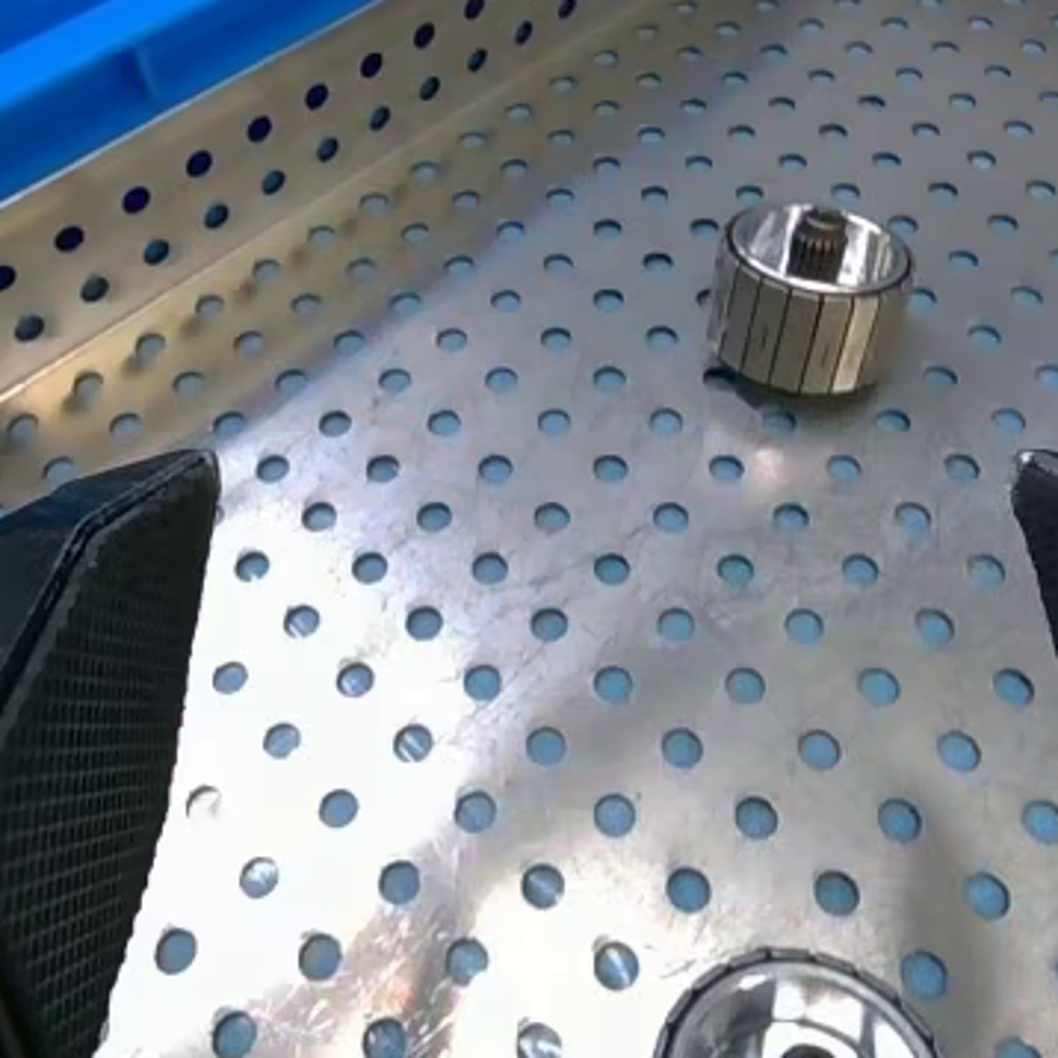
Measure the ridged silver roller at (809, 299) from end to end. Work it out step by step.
Physical span ≈ 3.4 cm
Endpoints: (716, 281), (901, 318)
Apparent span = √((901 - 716)² + (318 - 281)²) = 189 px
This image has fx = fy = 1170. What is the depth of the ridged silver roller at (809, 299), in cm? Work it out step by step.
Distance = focal length · physical span / apparent span = 1170 · 3.4 / 189 = 21.0 cm
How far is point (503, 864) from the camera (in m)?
0.176
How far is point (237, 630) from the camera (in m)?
0.204
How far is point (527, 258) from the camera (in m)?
0.255
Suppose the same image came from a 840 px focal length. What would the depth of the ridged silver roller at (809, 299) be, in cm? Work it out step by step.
Distance = focal length · physical span / apparent span = 840 · 3.4 / 189 = 15.1 cm
